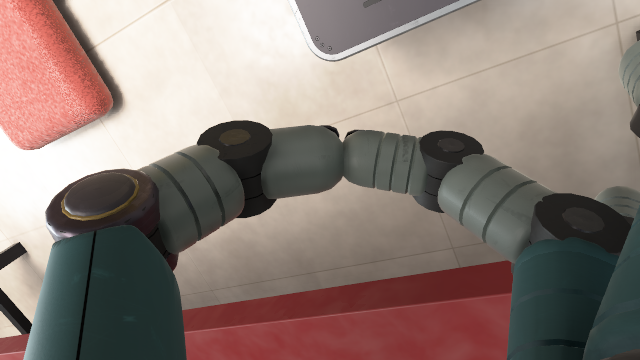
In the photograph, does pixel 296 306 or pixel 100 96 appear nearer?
pixel 296 306

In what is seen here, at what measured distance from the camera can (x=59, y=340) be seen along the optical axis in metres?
0.090

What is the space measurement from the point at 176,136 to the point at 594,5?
47.49 inches

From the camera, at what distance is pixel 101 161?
1.504 metres

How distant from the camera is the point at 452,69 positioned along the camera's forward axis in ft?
3.266

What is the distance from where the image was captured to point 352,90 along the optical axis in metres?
1.095

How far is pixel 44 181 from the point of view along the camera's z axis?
5.431 feet

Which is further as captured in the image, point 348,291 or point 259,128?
point 348,291

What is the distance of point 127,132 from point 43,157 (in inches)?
18.64

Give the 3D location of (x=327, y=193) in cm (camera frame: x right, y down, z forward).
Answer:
(2.4, 4.3, 127.6)

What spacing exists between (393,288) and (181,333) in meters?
0.319

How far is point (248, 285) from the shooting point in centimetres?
158.8

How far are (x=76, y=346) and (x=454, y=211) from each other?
12.7cm

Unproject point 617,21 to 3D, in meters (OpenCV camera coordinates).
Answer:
(0.641, -0.342, 0.855)

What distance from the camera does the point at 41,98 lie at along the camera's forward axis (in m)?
1.280

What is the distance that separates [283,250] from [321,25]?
888mm

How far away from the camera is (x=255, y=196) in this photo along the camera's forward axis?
166mm

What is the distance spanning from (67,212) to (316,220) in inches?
48.16

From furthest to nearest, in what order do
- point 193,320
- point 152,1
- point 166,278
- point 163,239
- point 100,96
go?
point 100,96 → point 152,1 → point 193,320 → point 163,239 → point 166,278

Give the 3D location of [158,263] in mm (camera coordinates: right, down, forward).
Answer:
(-48, 25, 117)

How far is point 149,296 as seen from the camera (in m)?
0.105

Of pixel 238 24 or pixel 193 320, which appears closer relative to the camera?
pixel 193 320

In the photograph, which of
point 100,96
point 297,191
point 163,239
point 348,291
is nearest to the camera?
point 163,239
